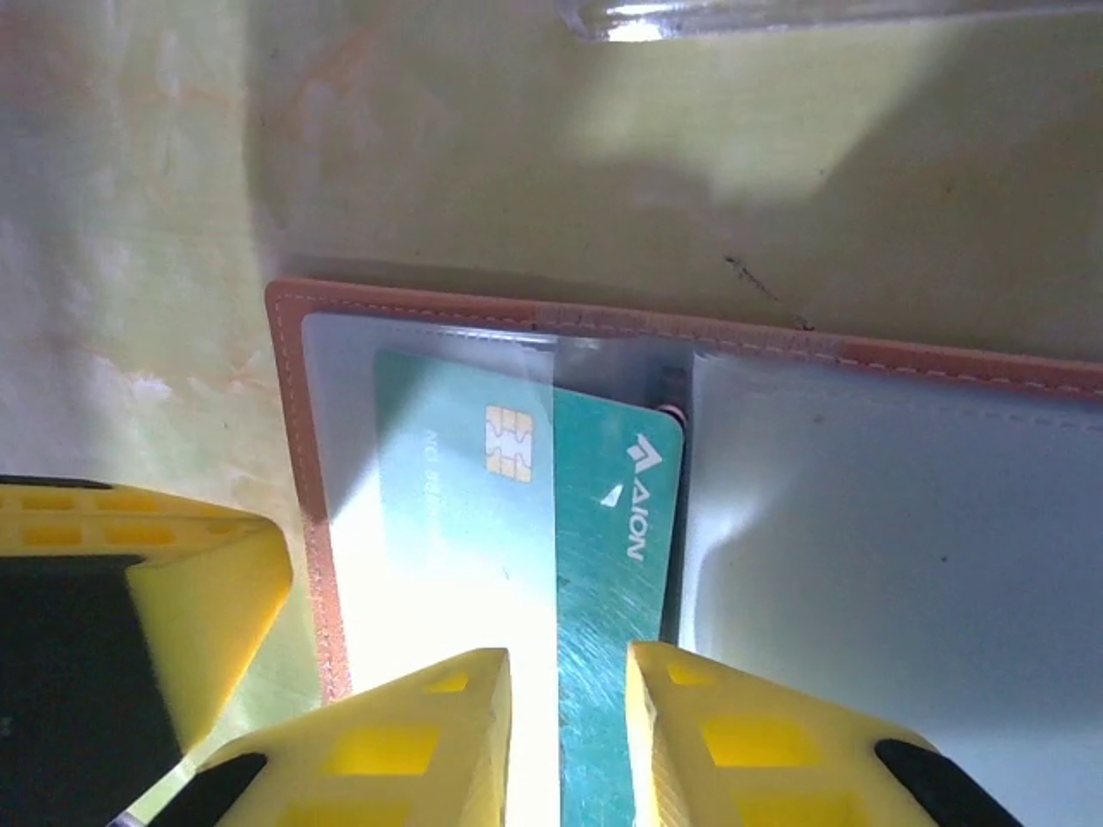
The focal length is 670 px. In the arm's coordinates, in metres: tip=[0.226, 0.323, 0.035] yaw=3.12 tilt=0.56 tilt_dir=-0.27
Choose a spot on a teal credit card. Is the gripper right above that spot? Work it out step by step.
Teal credit card: at (612, 519)
Spot straight below the gripper: (619, 620)
Error right in the picture ≈ 0.000 m
Error up in the picture ≈ 0.017 m
Picture right, in the arm's axes = (cos(yaw), sin(yaw)) = (cos(3.12), sin(3.12)) = (-1.000, 0.022)
Picture up, in the arm's axes = (-sin(yaw), cos(yaw)) = (-0.022, -1.000)
Move = error right × picture right + error up × picture up = 0.000 × (-1.000, 0.022) + 0.017 × (-0.022, -1.000) = (0.000, -0.017) m
New position = tip + move = (0.226, 0.323) + (0.000, -0.017) = (0.226, 0.306) m
Length of the move = √(0.000² + (-0.017)²) = 0.017 m
Lined up (within 0.02 m)? 0.017 < 0.02, so yes
